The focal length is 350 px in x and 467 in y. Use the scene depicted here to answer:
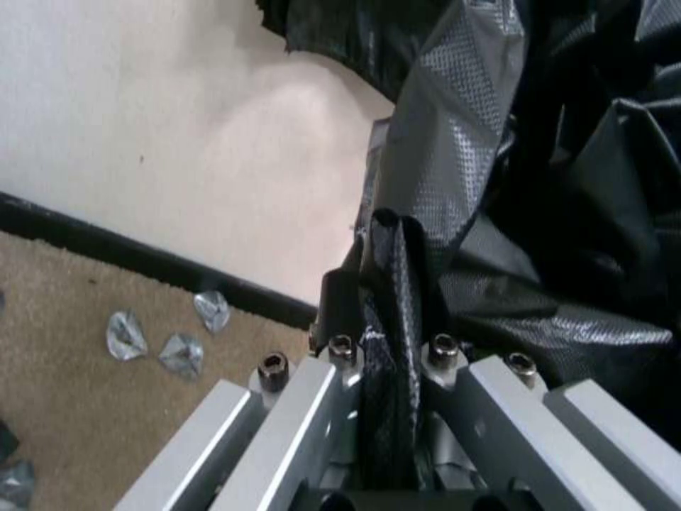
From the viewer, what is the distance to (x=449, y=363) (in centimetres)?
9.8

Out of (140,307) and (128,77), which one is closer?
(128,77)

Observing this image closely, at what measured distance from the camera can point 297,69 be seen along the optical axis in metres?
0.40

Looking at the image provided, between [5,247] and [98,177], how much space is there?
0.15 m

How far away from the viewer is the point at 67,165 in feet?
1.43

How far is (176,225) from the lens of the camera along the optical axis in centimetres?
50.6

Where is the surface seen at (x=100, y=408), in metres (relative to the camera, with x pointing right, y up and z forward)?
(-0.303, -0.141, 0.431)

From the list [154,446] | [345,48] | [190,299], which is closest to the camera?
[345,48]

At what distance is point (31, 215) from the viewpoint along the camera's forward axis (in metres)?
0.47

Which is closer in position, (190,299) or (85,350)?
(85,350)

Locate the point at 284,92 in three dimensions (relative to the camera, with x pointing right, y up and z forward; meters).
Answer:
(-0.068, 0.145, 0.408)

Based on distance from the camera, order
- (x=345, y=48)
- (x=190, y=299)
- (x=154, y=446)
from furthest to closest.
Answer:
1. (x=190, y=299)
2. (x=154, y=446)
3. (x=345, y=48)

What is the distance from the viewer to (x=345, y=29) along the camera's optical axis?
1.108ft

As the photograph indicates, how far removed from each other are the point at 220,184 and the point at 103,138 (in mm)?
140

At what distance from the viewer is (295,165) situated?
46.7cm

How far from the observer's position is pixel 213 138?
17.06 inches

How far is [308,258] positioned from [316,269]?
25mm

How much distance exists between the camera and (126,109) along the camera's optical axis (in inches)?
15.85

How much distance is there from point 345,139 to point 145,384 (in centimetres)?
36.7

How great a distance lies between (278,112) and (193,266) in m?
0.25

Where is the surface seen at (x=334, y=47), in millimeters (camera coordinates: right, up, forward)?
(-8, 159, 351)

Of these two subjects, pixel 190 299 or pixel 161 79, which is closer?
pixel 161 79

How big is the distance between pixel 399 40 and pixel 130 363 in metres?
0.46
